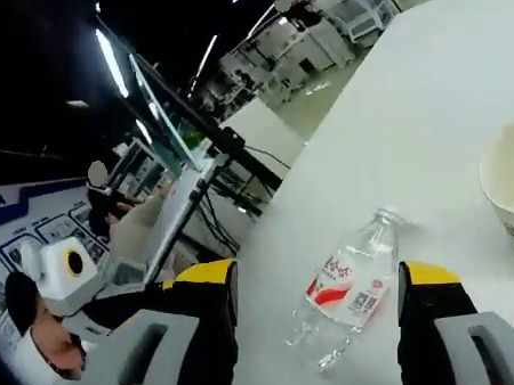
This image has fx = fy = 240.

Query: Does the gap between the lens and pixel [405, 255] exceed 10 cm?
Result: Yes
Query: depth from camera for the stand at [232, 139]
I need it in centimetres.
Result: Roughly 56.1 cm
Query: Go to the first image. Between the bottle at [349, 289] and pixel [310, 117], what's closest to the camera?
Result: The bottle at [349, 289]
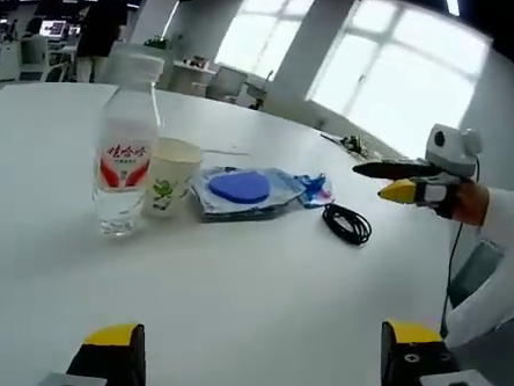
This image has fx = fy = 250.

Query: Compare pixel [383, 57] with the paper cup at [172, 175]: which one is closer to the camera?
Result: The paper cup at [172, 175]
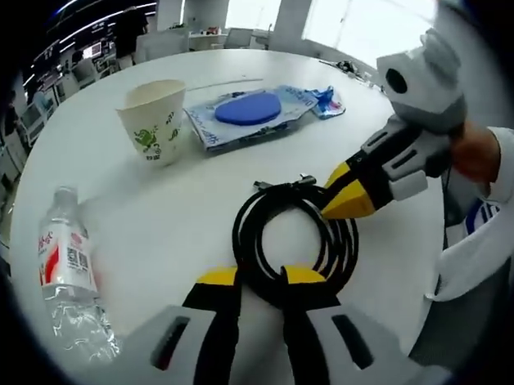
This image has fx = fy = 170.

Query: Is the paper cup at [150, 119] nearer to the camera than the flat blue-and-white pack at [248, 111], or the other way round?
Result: The paper cup
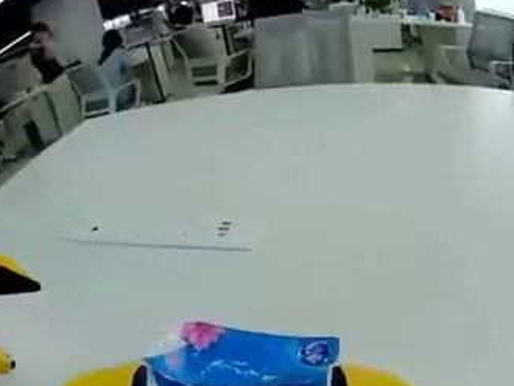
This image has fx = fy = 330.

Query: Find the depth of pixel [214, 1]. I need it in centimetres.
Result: Roughly 291.7 cm
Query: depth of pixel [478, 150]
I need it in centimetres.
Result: Roughly 44.0 cm
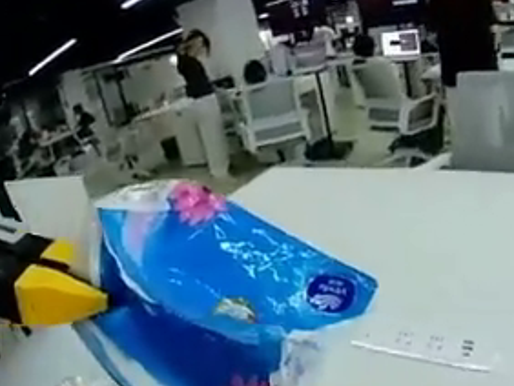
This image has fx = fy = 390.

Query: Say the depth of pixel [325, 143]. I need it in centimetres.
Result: Roughly 368.9 cm
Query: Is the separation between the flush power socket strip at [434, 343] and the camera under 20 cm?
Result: No
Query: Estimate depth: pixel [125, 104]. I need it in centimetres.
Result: Roughly 536.7 cm
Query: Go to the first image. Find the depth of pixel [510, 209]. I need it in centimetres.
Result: Roughly 6.8 cm
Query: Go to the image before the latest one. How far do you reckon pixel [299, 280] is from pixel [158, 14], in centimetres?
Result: Roughly 350.7 cm
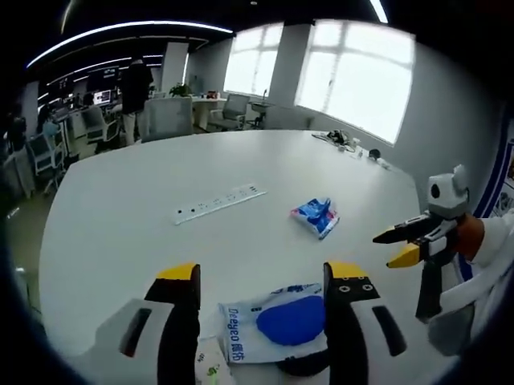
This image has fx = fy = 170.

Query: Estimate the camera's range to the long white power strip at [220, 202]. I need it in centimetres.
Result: Roughly 43.6 cm
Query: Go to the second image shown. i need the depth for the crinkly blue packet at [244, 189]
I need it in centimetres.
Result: Roughly 38.9 cm
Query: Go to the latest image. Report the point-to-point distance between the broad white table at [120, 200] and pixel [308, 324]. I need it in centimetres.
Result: Roughly 51.4 cm
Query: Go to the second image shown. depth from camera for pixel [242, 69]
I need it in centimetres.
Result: Roughly 371.0 cm
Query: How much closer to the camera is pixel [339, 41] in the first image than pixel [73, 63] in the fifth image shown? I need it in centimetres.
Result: 267.4 cm
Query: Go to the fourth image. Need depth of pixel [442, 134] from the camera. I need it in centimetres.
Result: Roughly 49.6 cm
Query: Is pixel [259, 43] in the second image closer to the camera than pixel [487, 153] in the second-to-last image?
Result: No
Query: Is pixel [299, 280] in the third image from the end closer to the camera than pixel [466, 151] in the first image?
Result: No
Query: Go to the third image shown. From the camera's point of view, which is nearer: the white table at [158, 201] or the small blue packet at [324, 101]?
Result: The white table
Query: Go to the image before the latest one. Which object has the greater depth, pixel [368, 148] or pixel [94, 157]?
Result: Pixel [94, 157]
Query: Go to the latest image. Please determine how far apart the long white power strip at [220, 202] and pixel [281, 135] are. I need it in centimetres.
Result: Roughly 87.6 cm
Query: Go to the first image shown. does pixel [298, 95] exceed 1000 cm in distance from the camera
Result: No
